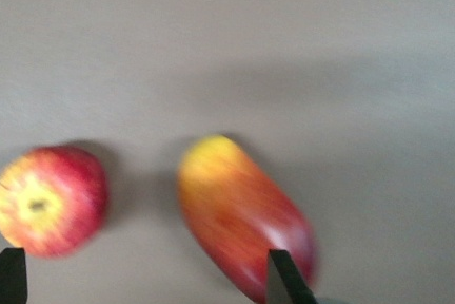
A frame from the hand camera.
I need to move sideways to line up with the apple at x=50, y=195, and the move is 6.2 centimeters left.
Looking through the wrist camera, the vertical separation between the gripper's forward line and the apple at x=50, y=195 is 0.8 centimeters up.
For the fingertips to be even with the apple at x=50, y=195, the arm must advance 7.8 centimeters.
